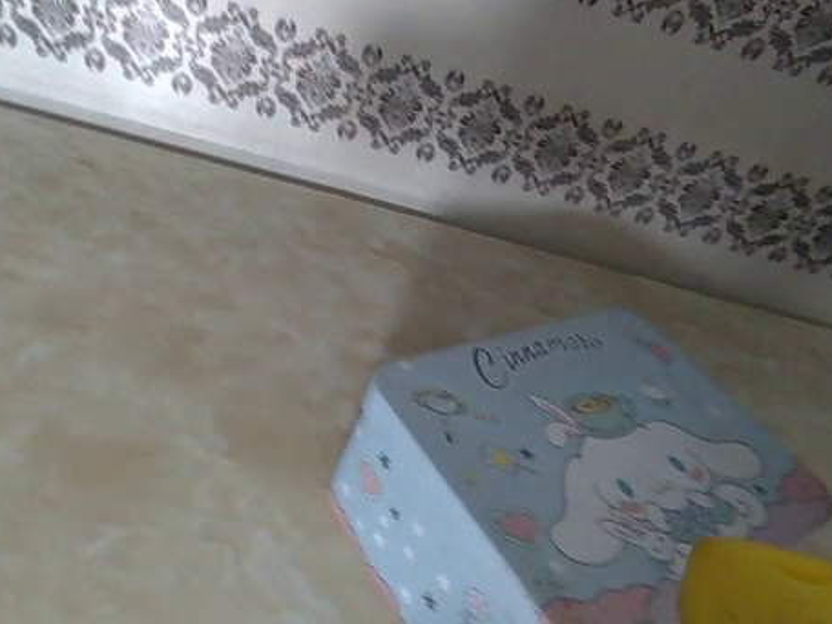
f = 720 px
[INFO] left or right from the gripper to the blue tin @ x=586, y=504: right
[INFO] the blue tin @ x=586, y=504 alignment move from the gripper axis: right 9.5 cm, down 10.5 cm
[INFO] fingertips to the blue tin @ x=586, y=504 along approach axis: 13.2 cm
